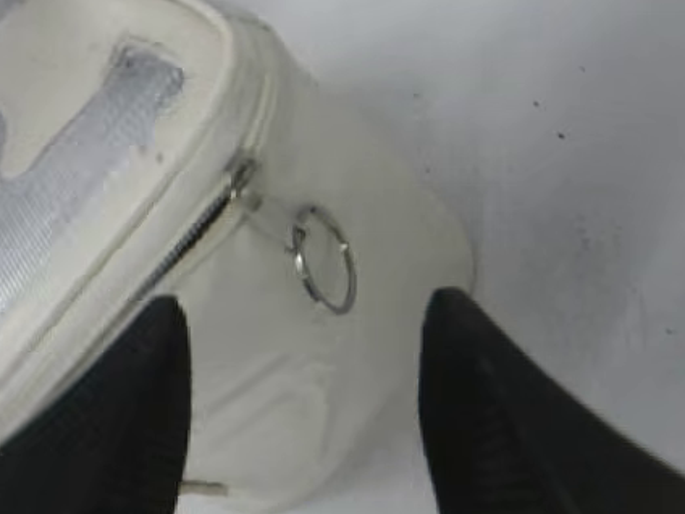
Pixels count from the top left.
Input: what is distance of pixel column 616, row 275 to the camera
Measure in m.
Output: 0.230 m
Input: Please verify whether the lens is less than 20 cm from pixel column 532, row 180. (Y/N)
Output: N
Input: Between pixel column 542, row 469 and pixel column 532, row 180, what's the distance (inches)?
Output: 7.4 in
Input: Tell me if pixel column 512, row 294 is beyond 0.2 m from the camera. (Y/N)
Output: Y
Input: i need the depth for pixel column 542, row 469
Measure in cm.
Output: 7.7 cm
